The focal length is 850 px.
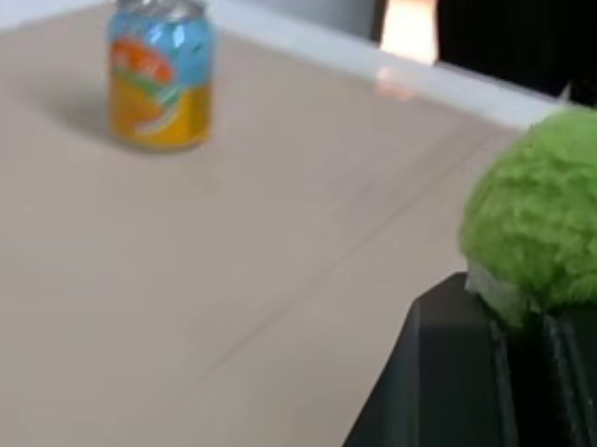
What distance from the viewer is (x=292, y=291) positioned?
43.5 centimetres

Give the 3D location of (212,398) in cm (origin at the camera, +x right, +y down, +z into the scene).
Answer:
(-3.5, 7.3, 36.2)

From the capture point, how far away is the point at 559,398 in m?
0.068

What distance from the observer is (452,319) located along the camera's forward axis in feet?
0.251

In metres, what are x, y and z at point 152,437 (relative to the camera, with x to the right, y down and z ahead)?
(-0.056, 0.084, 0.341)

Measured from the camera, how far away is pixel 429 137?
0.626 meters

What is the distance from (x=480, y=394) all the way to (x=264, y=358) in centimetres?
32.4

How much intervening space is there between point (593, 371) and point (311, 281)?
1.236 feet

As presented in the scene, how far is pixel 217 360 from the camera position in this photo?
15.08 inches

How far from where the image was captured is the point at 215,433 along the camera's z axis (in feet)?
1.131

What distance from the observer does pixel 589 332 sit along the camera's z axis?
2.84 inches

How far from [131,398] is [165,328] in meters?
0.049

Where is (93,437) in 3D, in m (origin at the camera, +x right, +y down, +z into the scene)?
(-0.078, 0.083, 0.339)

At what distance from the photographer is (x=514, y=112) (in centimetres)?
70.3

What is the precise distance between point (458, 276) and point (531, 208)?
0.012 m

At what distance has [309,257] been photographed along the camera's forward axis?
1.527 feet
